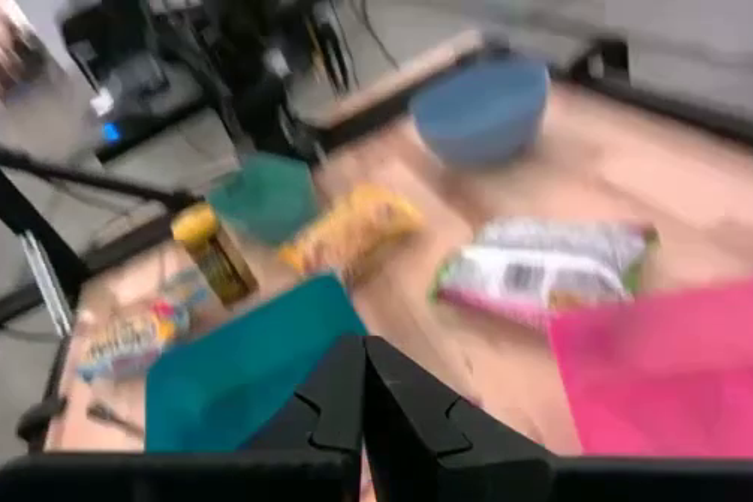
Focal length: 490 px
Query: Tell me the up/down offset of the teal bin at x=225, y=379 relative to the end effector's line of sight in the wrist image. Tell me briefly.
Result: Just 195 millimeters down.
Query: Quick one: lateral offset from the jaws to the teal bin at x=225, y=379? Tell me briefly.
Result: Roughly 95 millimeters to the left for the teal bin at x=225, y=379.
